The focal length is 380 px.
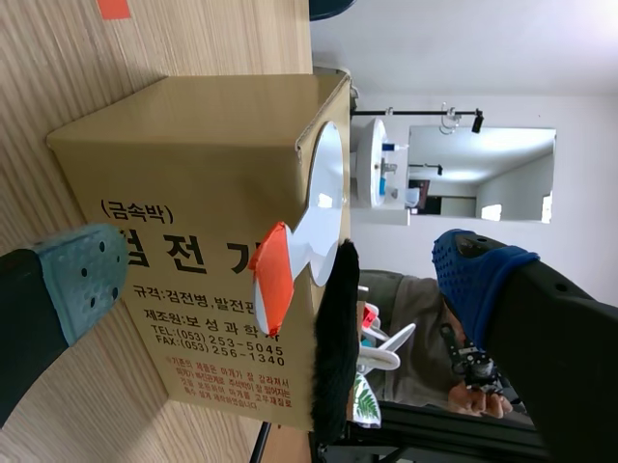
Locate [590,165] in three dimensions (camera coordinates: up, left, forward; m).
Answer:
(0.382, -1.646, 2.225)

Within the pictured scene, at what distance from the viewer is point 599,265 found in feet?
7.326

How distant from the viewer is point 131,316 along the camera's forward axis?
19.5 cm

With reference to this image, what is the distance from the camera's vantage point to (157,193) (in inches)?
5.60

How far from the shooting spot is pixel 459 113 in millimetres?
1729

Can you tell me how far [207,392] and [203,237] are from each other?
116 mm

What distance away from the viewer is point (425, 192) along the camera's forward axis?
2.610 metres

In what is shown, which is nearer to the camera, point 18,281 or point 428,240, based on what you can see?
point 18,281

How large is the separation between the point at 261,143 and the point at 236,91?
0.070m

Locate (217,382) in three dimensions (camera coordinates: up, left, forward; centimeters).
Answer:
(-8.6, 5.4, 21.0)

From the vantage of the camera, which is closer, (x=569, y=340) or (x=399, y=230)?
(x=569, y=340)

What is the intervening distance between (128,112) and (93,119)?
14mm

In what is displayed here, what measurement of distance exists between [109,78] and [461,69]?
223.0 centimetres

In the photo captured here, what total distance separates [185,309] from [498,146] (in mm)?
2658

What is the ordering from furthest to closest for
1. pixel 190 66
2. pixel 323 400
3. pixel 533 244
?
pixel 533 244 > pixel 190 66 > pixel 323 400

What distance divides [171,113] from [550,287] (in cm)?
14.6

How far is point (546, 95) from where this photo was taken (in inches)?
89.07

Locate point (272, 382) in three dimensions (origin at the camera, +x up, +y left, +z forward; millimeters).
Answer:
(-80, 22, 196)

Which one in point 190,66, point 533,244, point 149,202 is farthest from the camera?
point 533,244

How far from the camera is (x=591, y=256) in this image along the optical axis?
2241 millimetres

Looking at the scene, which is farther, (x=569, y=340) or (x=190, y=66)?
(x=190, y=66)

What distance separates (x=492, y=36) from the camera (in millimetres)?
1715

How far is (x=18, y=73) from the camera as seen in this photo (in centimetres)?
13.3
